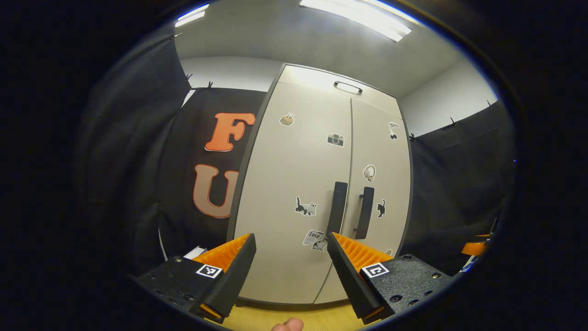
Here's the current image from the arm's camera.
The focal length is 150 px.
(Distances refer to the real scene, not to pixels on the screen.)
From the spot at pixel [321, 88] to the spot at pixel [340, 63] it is 130.4 centimetres.
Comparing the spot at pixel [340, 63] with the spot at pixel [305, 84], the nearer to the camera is the spot at pixel [305, 84].
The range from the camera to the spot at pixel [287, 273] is 27.3 centimetres.
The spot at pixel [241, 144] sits 80.8 centimetres from the camera.
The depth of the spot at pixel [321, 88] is 43.2 centimetres.
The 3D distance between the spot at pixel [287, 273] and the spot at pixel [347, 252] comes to 28.2 centimetres.
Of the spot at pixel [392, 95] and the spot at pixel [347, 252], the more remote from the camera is the spot at pixel [392, 95].
